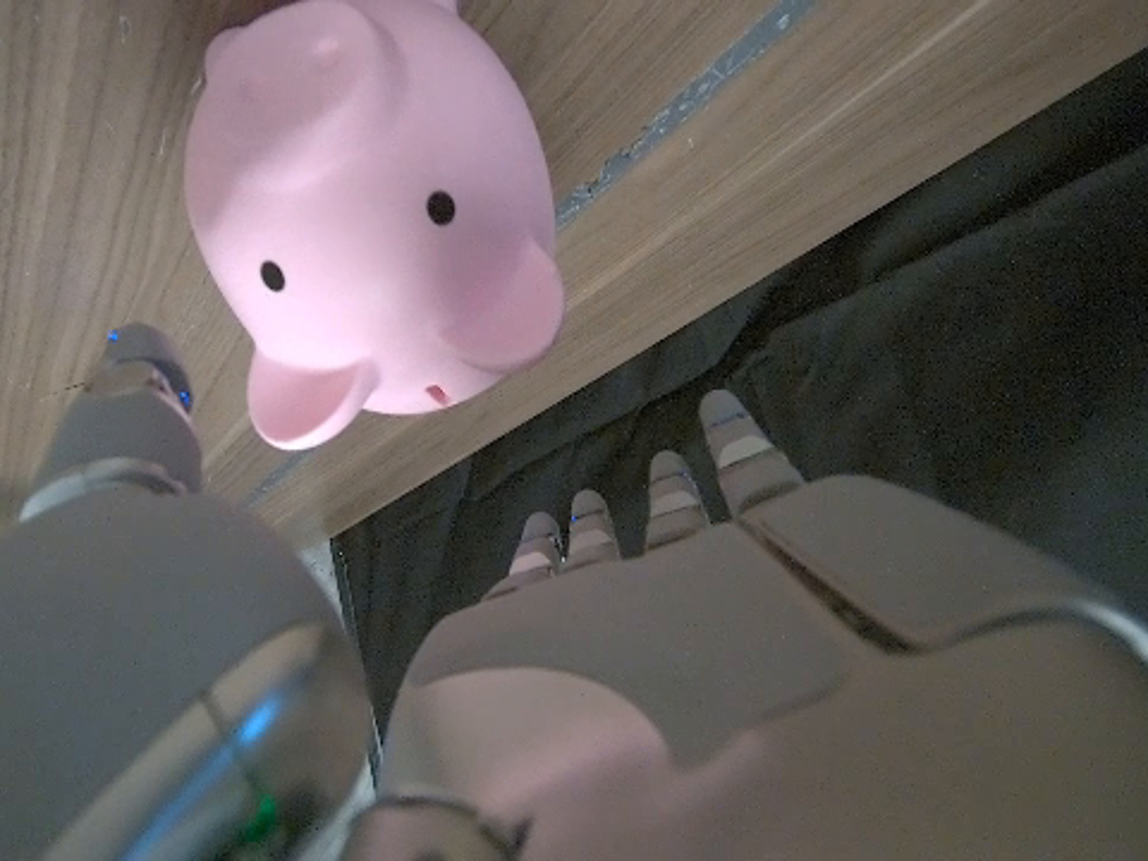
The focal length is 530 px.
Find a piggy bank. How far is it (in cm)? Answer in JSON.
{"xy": [367, 182], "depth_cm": 13.1}
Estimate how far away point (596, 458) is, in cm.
62.2
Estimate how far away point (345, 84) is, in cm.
12.6
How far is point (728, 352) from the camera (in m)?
0.521
